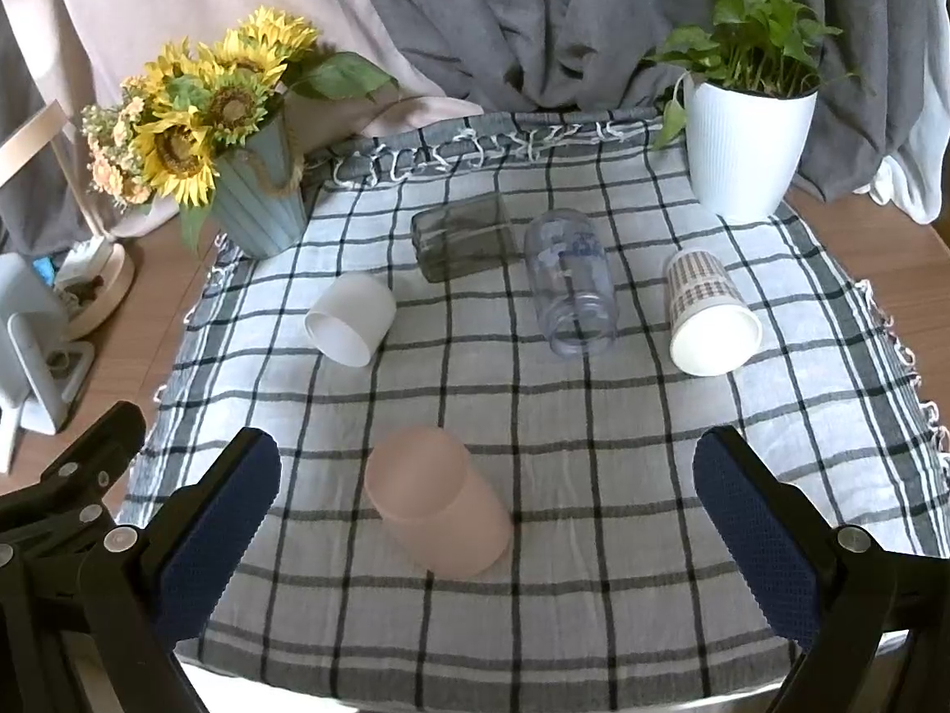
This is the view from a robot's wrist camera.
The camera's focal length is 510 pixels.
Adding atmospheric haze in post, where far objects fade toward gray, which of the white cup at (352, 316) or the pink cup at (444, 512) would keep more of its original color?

The pink cup.

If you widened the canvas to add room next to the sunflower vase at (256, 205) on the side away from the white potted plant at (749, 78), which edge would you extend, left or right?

Left.

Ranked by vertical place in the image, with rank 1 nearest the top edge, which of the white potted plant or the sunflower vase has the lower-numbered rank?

The white potted plant.

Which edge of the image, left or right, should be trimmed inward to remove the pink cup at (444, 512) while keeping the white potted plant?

Left.

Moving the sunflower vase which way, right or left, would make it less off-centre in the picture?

Right.

